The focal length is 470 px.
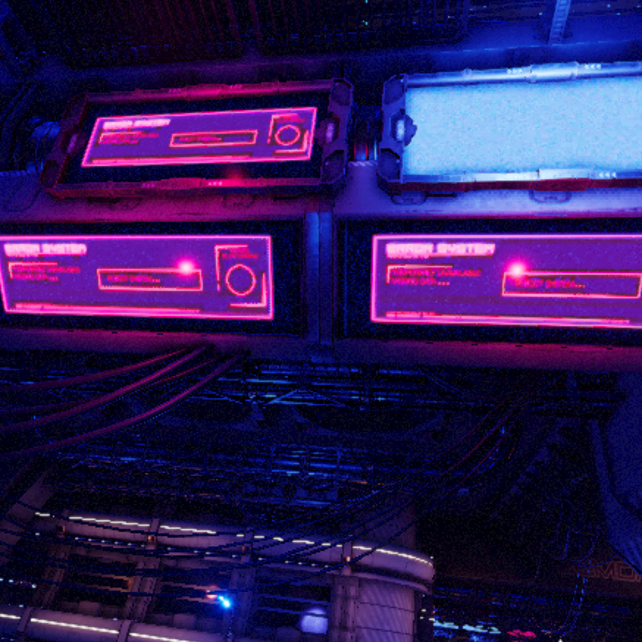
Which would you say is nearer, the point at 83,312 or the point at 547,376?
the point at 83,312

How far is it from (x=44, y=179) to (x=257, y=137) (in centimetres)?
270

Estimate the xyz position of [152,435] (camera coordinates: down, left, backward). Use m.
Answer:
(4.55, 6.62, -18.18)

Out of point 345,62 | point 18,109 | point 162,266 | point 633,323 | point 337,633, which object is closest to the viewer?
point 633,323

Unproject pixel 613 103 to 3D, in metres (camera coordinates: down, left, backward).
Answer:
(-2.32, -3.16, -5.27)

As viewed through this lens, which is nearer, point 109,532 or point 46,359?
point 46,359

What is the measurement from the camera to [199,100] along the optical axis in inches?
247

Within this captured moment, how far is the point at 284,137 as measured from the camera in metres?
5.78

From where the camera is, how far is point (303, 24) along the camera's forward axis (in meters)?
8.09

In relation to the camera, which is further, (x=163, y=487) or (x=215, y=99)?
(x=163, y=487)

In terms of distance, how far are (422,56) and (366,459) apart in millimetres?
13476

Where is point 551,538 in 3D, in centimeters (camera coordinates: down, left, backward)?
(1011, -1069, -2084)

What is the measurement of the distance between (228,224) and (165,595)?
14.7ft

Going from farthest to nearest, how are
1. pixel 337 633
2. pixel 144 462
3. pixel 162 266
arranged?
pixel 337 633 > pixel 144 462 > pixel 162 266

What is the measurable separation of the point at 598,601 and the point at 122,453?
1233 inches

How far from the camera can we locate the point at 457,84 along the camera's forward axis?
5.71m

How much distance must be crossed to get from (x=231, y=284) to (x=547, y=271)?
12.0 ft

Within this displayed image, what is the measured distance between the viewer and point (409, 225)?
5398 mm

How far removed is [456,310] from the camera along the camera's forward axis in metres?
5.45

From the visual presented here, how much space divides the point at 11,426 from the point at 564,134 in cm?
723

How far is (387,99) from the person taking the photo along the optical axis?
18.8 ft

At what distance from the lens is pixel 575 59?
6608 mm

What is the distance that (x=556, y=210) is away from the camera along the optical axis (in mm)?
5056
